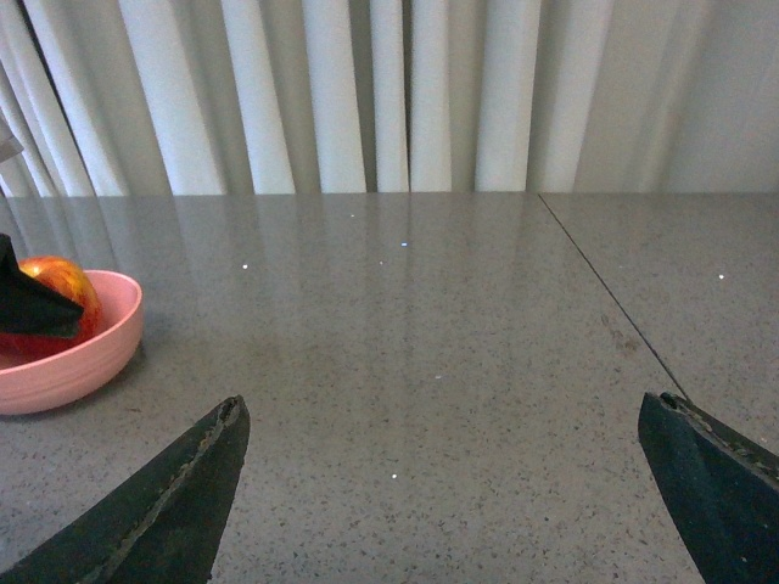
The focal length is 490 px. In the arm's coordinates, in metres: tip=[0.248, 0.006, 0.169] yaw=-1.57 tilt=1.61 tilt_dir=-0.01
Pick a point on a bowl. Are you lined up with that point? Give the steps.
Bowl: at (72, 353)
Where the gripper would land if it went straight down: below the image
Gap right in the image ≈ -0.204 m
Gap up in the image ≈ 0.165 m
Image right, in the arm's axes = (cos(yaw), sin(yaw)) = (cos(-1.57), sin(-1.57)) = (0.001, -1.000)
Image up, in the arm's axes = (-sin(yaw), cos(yaw)) = (1.000, 0.001)
Move = gap right × image right + gap up × image up = -0.204 × (0.001, -1.000) + 0.165 × (1.000, 0.001) = (0.165, 0.204) m
New position = tip + move = (0.248, 0.006) + (0.165, 0.204) = (0.413, 0.210) m
Length of the move = √(0.165² + 0.204²) = 0.262 m
Lined up (within 0.02 m)? 0.262 ≥ 0.02, so no
